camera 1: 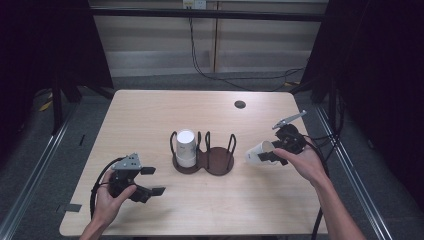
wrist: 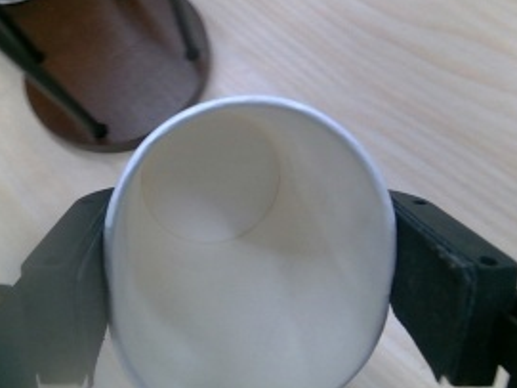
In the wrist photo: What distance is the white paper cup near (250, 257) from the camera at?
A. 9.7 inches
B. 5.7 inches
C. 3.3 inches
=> B. 5.7 inches
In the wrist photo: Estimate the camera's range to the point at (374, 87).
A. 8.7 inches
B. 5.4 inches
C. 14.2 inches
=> A. 8.7 inches
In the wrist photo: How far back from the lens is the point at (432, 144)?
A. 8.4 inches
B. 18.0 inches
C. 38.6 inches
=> A. 8.4 inches
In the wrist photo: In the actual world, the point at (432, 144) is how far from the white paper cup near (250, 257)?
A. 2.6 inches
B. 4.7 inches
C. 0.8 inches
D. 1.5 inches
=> B. 4.7 inches
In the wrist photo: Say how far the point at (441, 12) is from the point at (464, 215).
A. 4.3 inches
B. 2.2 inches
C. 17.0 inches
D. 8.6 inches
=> A. 4.3 inches
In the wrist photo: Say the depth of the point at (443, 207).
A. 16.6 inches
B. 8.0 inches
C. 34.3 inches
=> B. 8.0 inches
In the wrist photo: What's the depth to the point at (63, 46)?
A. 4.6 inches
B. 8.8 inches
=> B. 8.8 inches
